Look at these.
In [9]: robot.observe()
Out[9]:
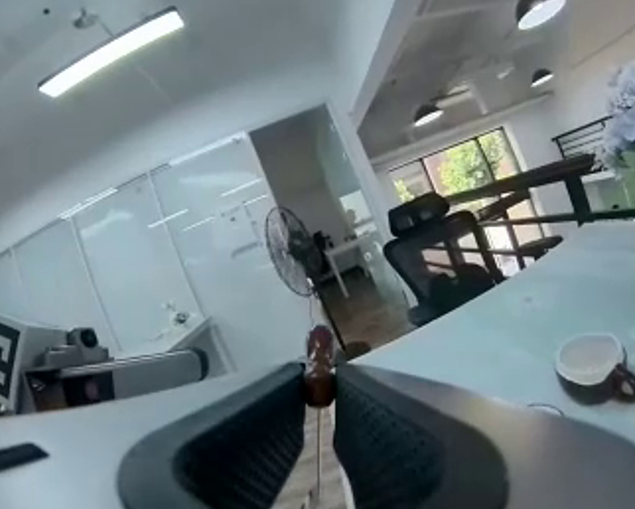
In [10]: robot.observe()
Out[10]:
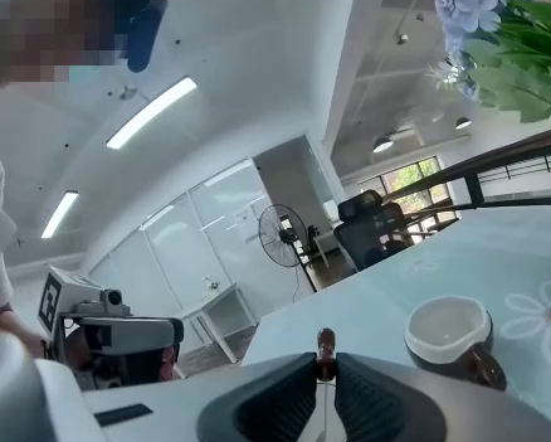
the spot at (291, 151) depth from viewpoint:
3.4 metres
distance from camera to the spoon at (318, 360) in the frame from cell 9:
0.1 metres
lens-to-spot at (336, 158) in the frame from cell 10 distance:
4.9 metres
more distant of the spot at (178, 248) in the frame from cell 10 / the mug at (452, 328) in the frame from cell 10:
The spot at (178, 248) in the frame from cell 10
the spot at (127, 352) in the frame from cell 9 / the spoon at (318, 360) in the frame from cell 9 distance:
3.4 metres
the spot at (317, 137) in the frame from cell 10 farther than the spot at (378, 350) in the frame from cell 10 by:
2.6 metres
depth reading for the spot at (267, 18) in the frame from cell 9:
2.7 metres
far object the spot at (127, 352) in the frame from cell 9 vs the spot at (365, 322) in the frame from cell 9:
The spot at (365, 322) in the frame from cell 9
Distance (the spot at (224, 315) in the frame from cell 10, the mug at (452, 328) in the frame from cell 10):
3.1 metres
